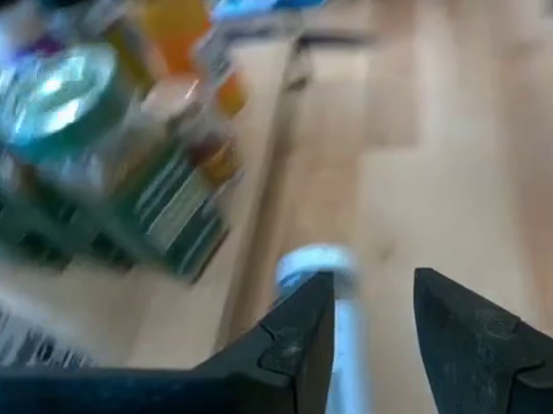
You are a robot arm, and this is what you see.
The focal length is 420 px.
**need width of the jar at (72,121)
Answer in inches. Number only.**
1.7

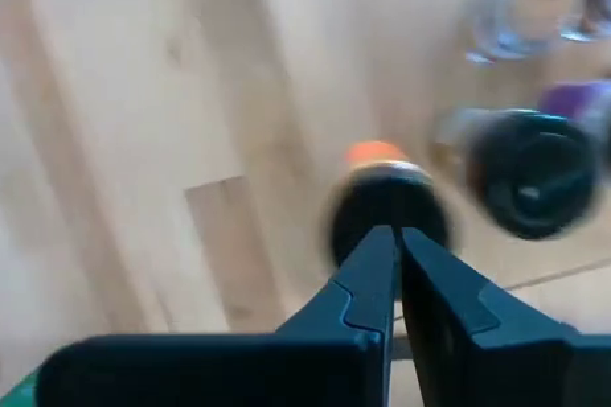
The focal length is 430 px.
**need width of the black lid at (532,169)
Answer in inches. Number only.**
1.6

